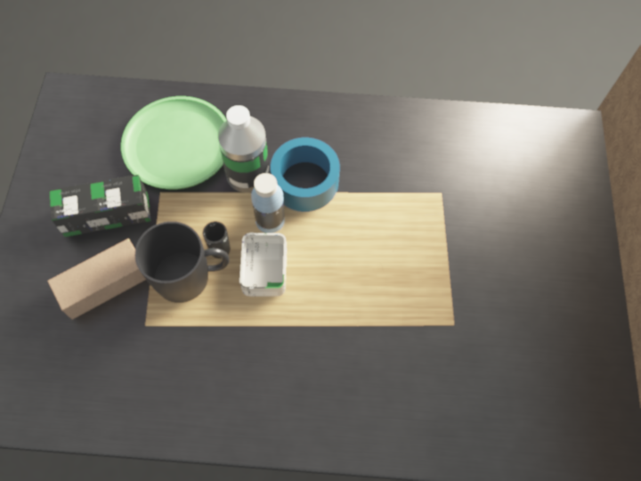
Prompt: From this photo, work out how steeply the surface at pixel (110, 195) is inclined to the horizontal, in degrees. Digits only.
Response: 0

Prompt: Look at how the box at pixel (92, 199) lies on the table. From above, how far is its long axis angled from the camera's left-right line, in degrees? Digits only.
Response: 12

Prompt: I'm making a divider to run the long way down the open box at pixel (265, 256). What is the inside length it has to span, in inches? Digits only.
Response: 3.2

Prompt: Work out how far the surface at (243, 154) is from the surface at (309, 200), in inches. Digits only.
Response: 4.8

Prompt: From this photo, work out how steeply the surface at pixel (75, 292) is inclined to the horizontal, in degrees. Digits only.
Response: 0

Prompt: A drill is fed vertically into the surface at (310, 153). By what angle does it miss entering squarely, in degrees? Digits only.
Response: 90

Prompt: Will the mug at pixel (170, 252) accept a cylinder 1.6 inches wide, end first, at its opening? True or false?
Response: True

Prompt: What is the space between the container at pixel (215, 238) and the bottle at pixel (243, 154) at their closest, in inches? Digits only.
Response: 3.3

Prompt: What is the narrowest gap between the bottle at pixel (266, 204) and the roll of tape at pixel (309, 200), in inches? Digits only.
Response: 0.4

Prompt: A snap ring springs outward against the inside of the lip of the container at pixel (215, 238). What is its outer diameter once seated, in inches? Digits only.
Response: 1.2

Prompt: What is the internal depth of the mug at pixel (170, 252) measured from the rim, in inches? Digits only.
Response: 3.4

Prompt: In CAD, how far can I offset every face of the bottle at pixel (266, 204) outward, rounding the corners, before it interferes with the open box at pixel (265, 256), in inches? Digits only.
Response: 0.6

